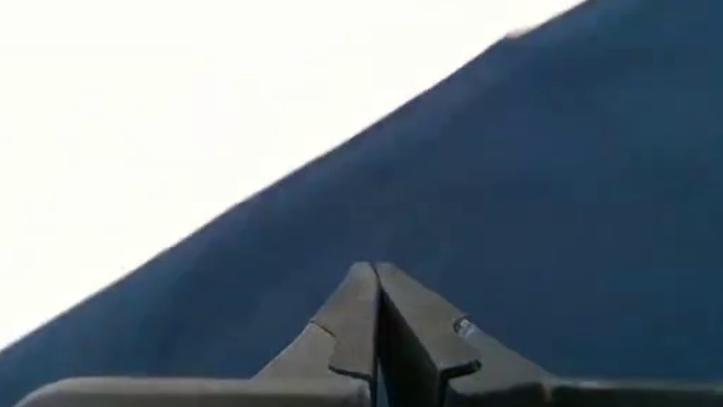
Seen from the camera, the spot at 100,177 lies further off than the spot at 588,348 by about 4 cm.
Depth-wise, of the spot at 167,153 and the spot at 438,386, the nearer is the spot at 438,386.
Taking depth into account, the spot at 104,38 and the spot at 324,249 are 15 cm apart.
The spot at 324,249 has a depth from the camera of 15 cm.
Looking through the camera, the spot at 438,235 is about 15 cm away.
